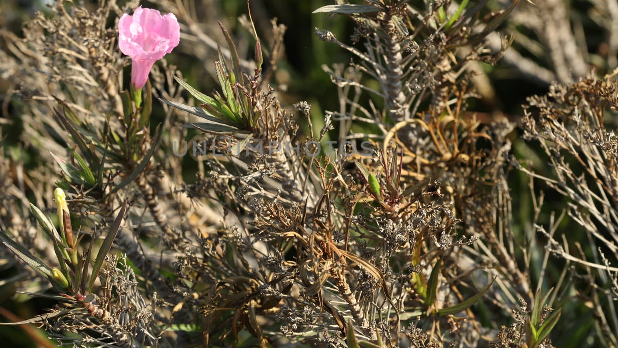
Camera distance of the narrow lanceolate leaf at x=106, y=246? 41.4 centimeters
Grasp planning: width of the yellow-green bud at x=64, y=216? 0.5 centimeters
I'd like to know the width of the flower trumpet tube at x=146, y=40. 3.0 centimeters
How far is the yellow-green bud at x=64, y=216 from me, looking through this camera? 41.8 centimeters
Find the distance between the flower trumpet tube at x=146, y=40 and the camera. 46.2 centimeters
